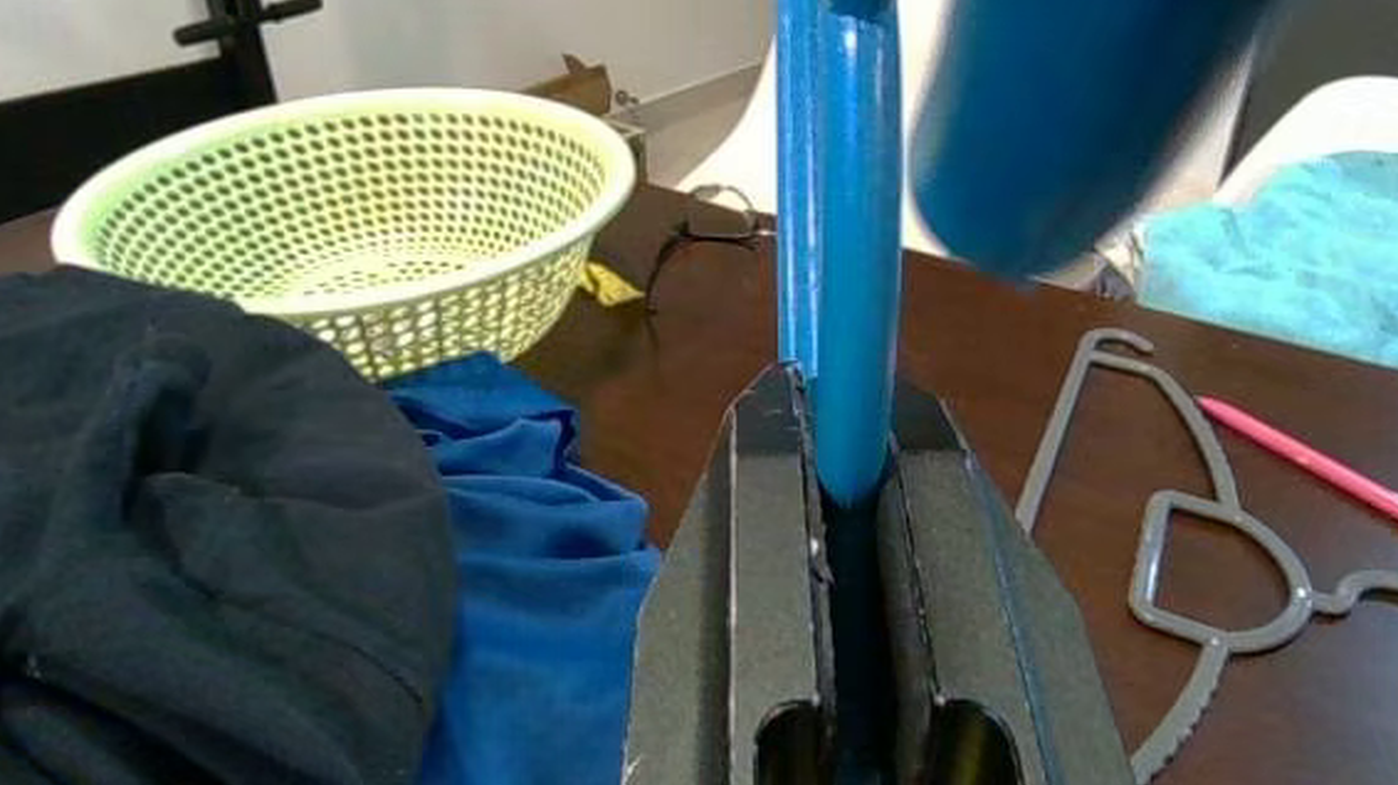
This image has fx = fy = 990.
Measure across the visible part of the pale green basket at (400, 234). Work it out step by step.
True span: about 26.0 cm
Edge pixels: (53, 234), (594, 234)
Span in the image = 594 - 53 = 541 px
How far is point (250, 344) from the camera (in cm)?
34.8
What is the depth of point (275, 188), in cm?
63.5
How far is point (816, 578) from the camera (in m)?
0.073
